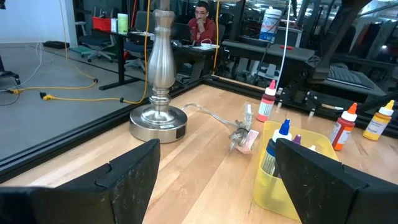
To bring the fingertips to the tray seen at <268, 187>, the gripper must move 0.080 meters to the right, 0.129 meters down and 0.121 meters forward.
